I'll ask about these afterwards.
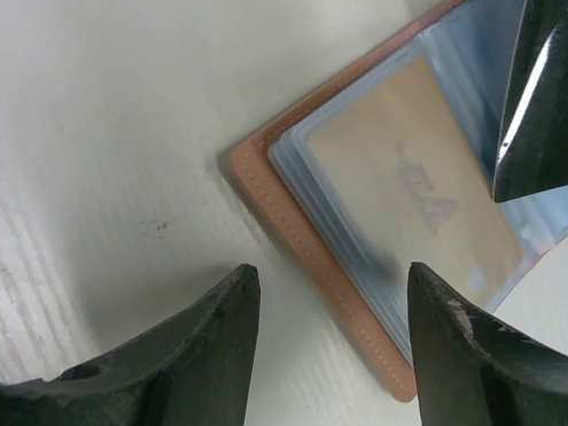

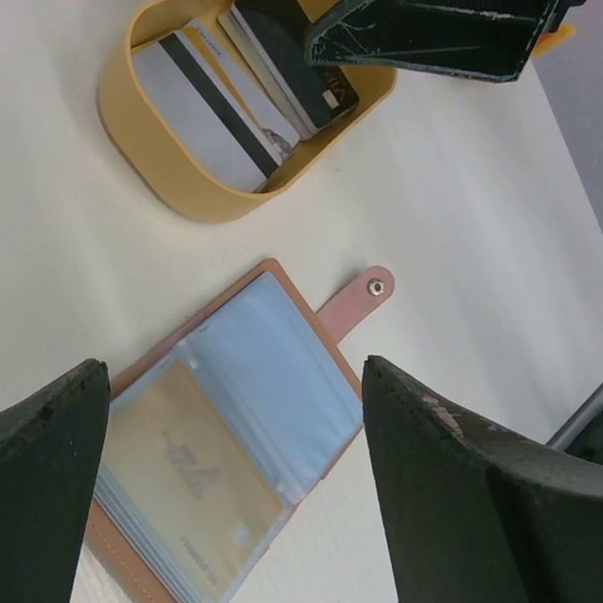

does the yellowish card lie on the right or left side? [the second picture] left
